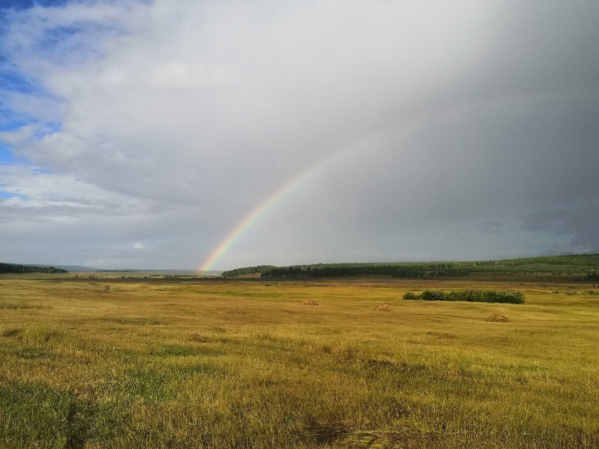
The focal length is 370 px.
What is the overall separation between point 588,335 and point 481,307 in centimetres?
3341

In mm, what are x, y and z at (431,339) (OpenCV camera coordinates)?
(7565, 6618, 21562)

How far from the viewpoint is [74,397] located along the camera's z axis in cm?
855

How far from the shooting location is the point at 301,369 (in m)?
12.1

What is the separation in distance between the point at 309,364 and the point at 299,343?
4.81 metres

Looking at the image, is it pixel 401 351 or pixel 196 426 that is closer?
pixel 196 426

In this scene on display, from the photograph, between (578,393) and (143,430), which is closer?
(143,430)

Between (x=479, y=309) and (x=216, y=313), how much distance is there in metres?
39.9

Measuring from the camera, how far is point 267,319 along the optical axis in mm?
32344

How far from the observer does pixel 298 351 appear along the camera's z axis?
1579cm

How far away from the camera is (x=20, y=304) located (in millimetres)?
36375

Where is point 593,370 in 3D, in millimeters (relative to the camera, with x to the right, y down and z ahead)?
(10688, 5331, 13641)

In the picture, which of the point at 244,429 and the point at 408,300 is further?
the point at 408,300

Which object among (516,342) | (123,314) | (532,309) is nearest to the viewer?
(516,342)

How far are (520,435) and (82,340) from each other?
16.3 meters

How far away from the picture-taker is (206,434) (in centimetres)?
677

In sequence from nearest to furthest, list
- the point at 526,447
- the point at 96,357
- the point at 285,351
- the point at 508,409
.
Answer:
the point at 526,447 < the point at 508,409 < the point at 96,357 < the point at 285,351

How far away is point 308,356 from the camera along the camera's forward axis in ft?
47.5

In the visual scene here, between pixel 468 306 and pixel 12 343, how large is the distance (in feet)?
198

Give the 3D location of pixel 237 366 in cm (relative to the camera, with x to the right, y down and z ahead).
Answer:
(-202, 462, 1216)

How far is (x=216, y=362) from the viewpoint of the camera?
42.3 feet

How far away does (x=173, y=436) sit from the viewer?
6672 millimetres

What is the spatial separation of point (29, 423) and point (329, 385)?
6529 millimetres
